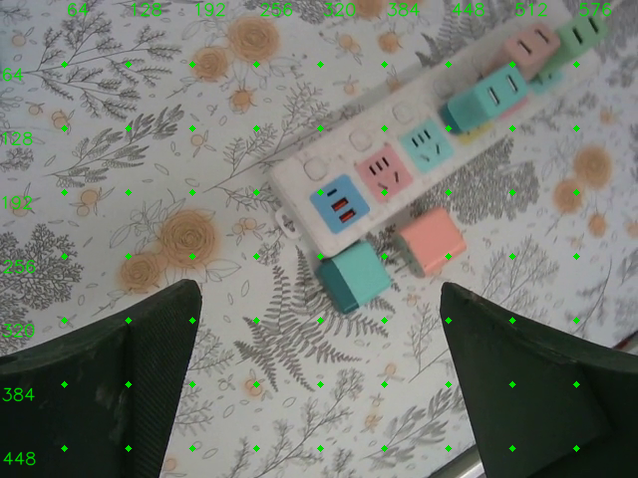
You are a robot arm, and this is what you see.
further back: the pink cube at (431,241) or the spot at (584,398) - The pink cube at (431,241)
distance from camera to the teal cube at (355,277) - 11.3 inches
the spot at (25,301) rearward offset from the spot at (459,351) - 5.8 inches
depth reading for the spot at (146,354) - 4.1 inches
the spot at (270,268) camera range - 12.0 inches
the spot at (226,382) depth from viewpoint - 11.5 inches
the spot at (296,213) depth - 11.1 inches
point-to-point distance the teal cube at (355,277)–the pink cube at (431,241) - 2.6 inches
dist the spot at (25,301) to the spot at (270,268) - 6.9 inches
